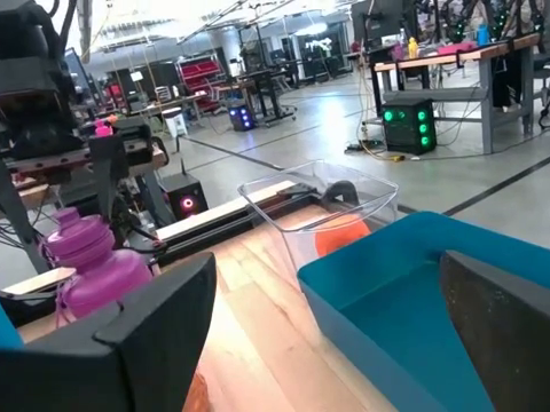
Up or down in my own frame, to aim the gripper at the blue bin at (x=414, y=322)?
Shift down.

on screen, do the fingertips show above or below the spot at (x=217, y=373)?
In the photo, the fingertips are above the spot at (x=217, y=373).

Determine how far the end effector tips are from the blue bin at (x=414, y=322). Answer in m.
About 0.301 m from the blue bin at (x=414, y=322).

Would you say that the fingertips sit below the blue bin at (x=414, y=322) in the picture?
No.

